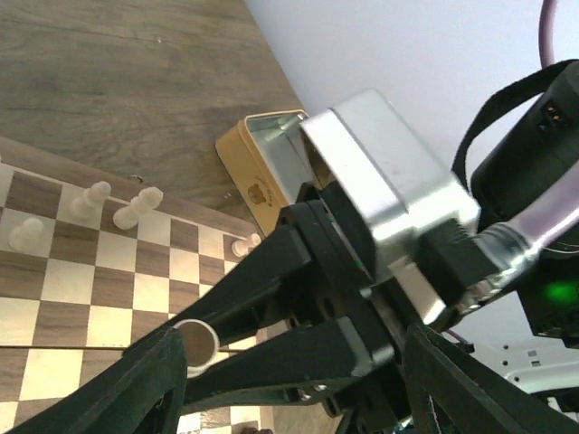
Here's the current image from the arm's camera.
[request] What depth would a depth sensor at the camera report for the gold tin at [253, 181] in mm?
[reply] about 446 mm
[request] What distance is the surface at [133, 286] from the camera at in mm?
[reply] about 278 mm
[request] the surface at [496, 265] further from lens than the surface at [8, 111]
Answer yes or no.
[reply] no
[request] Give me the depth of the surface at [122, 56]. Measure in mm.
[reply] about 402 mm
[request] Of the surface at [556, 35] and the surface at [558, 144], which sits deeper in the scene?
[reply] the surface at [556, 35]
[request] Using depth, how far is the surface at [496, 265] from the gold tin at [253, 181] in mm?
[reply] about 383 mm
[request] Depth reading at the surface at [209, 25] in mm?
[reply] about 573 mm
